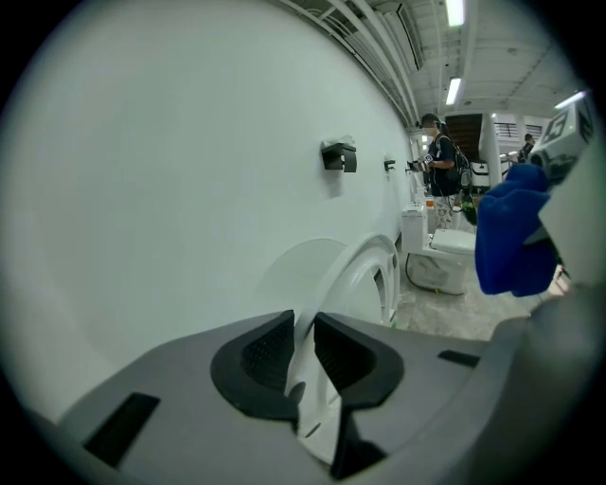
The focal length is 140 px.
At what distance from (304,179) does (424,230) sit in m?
0.949

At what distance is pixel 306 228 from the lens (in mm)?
585

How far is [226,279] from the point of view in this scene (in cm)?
38.7

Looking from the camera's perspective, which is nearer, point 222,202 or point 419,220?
point 222,202

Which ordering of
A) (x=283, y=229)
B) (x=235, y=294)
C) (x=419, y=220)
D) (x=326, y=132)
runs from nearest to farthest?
(x=235, y=294), (x=283, y=229), (x=326, y=132), (x=419, y=220)

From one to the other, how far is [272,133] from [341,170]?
1.440 ft

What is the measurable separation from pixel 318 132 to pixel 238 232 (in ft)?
1.985

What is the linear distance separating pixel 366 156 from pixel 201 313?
1.339 metres

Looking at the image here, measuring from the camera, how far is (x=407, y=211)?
87.6cm

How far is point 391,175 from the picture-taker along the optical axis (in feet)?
4.856

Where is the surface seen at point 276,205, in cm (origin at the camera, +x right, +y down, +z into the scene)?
(-9.2, -13.0, 48.1)

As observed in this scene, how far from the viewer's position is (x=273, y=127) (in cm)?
43.5

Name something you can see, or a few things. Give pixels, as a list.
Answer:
- seat (356,277)

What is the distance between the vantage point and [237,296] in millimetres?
410

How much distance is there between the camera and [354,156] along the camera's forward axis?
63.9cm

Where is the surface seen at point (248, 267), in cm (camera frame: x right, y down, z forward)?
(-17.1, 7.9, 43.2)

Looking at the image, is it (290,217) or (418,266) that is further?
(418,266)

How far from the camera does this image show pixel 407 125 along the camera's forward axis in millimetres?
3087
